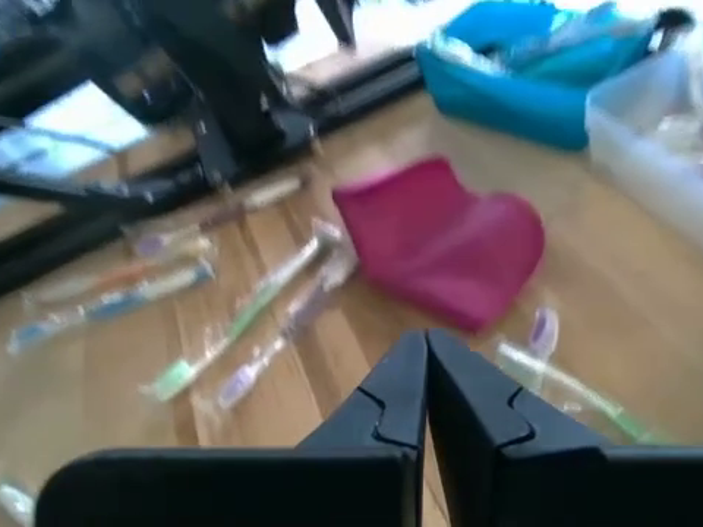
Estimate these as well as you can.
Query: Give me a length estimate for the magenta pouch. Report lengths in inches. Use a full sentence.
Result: At its longest, the magenta pouch measures roughly 6.7 in.
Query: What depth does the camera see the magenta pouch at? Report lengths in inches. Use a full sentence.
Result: The distance between the camera and the magenta pouch comes out to 14.1 in.
